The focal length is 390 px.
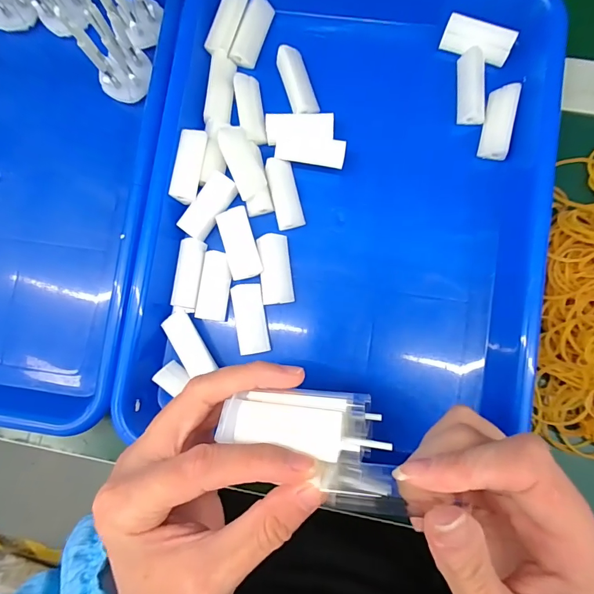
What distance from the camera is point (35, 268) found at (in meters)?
0.276

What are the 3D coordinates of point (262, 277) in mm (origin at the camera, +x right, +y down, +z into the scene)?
(-23, -13, 259)

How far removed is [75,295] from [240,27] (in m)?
0.219

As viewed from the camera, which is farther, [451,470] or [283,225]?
[283,225]

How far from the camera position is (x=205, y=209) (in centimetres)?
25.5

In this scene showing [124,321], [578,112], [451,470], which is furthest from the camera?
[578,112]

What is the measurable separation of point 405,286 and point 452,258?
37 millimetres

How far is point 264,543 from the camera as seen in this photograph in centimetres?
14.6

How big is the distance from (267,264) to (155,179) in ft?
0.294

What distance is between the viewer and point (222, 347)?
258mm

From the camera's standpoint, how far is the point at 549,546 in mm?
131

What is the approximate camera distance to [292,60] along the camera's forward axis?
0.864 ft

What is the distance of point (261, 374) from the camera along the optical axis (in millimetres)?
172

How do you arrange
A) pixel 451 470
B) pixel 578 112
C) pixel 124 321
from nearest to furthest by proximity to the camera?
pixel 451 470 → pixel 124 321 → pixel 578 112

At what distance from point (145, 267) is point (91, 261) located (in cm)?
6.0

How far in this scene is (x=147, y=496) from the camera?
14.7 cm

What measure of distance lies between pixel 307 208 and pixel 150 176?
104 mm

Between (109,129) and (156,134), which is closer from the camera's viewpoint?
(156,134)

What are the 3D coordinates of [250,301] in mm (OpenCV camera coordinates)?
(-31, 3, 258)

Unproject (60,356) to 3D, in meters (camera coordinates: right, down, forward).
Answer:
(-0.167, 0.042, 0.272)

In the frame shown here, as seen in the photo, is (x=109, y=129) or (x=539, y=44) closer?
(x=539, y=44)

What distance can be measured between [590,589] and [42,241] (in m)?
0.344

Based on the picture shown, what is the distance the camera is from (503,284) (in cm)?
24.7
